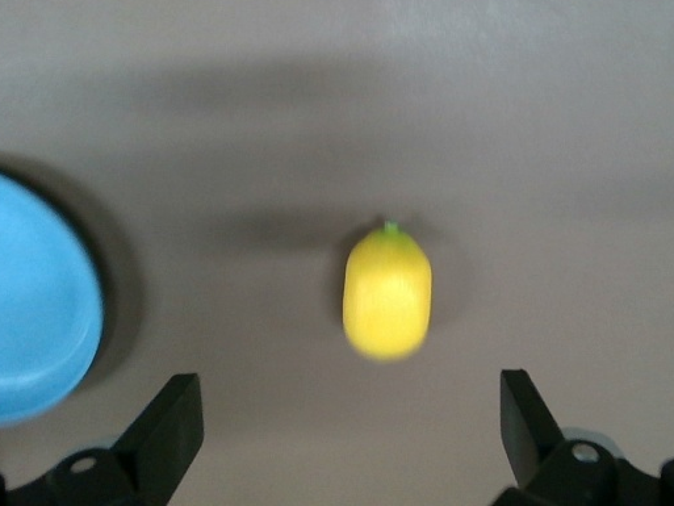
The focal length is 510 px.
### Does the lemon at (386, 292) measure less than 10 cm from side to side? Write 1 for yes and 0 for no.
1

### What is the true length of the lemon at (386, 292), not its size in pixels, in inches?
Around 3.6 in long.

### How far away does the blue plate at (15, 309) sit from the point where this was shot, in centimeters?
37.0 cm or so.

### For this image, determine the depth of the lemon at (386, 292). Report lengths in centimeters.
I'd estimate 31.5 cm.

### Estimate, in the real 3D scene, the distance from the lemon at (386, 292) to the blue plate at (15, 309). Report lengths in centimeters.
Estimated: 28.0 cm.

